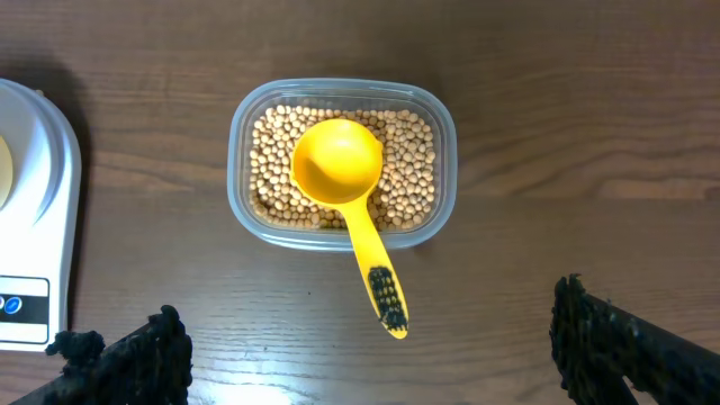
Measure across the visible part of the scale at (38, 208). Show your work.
Real size ~ 21.1 cm
Edges: (40, 95), (40, 350)
Apparent size = 350 - 95 = 255 px
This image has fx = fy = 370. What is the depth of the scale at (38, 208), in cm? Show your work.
Depth = focal length * real size / apparent size = 370 * 21.1 / 255 = 30.6 cm
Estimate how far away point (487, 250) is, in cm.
33.3
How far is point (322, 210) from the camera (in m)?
0.278
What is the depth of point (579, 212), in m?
0.340
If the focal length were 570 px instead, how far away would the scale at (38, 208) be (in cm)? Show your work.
Depth = focal length * real size / apparent size = 570 * 21.1 / 255 = 47.2 cm
